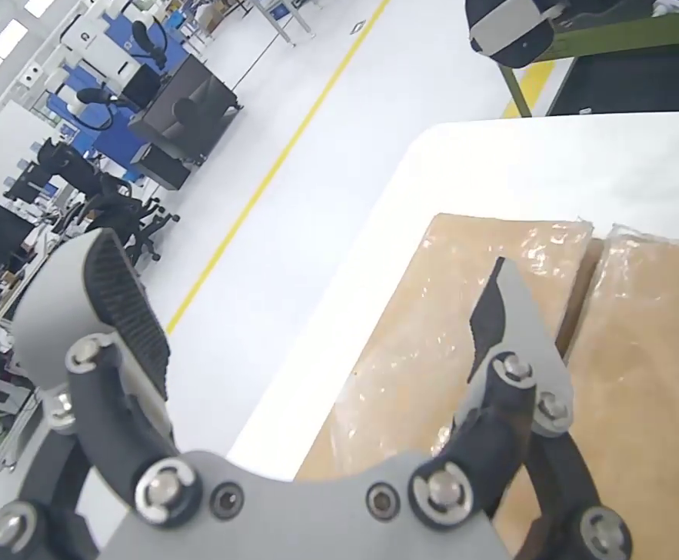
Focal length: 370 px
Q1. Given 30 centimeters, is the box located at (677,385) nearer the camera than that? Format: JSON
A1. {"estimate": true}

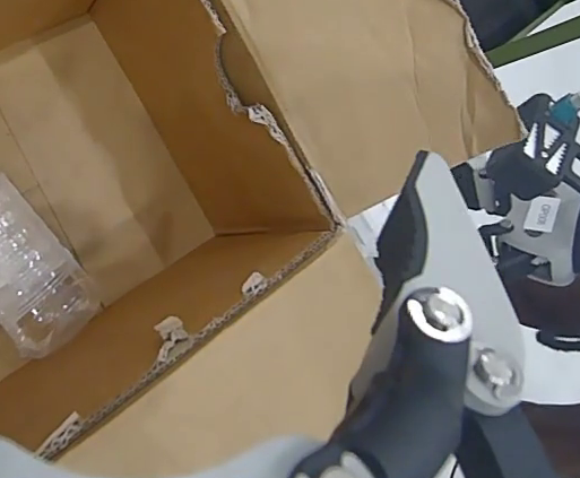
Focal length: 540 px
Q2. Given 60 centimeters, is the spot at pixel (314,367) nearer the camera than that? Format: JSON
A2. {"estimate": true}

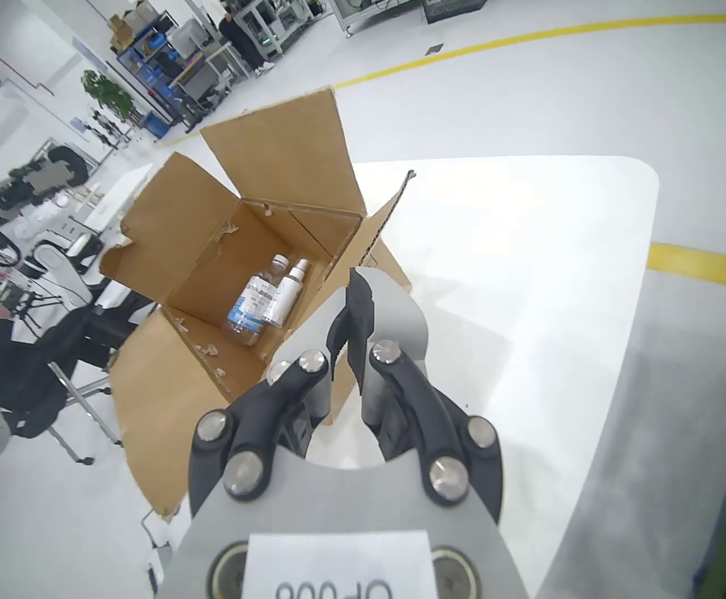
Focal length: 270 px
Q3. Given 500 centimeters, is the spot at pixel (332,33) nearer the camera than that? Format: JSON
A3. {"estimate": true}

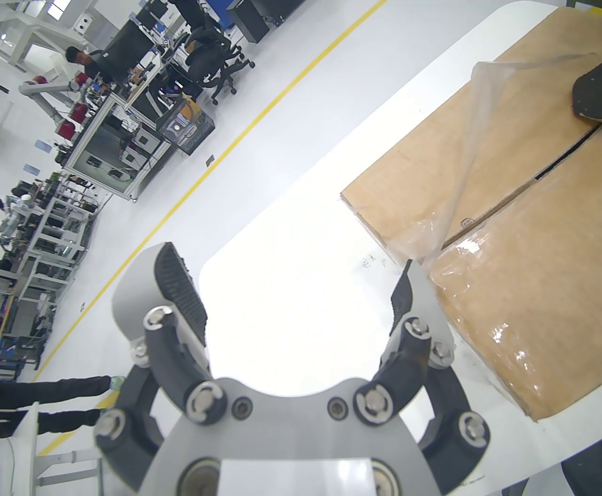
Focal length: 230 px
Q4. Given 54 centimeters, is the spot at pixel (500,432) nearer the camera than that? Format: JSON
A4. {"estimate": true}

